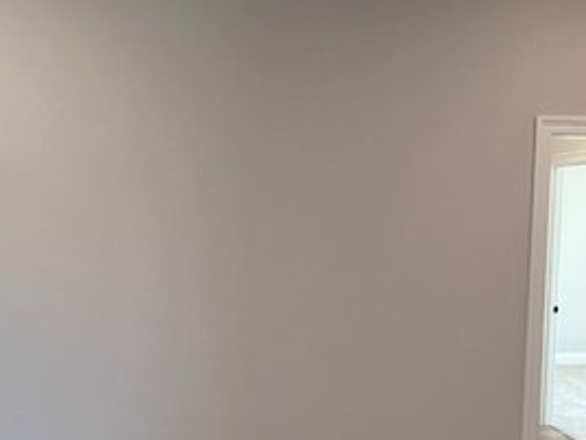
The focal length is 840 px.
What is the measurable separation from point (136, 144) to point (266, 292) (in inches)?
34.2

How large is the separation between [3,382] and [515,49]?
2.69 metres

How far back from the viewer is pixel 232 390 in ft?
12.2

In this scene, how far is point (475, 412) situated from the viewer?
3.89 meters

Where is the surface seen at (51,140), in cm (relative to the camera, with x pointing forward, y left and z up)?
(359, 105, 34)

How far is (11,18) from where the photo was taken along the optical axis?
357 cm

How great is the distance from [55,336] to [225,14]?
1588mm

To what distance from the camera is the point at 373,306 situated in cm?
380

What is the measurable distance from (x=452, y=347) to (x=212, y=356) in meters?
1.08

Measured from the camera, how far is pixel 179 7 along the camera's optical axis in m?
3.67

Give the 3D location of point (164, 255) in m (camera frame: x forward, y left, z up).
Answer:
(3.67, 0.57, -0.16)

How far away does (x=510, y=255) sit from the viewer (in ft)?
12.7

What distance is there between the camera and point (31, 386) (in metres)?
3.60

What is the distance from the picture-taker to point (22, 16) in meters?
3.57

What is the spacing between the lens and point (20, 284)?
358 centimetres

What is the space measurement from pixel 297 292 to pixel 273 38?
1119mm

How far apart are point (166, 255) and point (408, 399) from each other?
1272mm

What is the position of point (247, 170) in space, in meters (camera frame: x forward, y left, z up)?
(3.72, 0.21, 0.21)
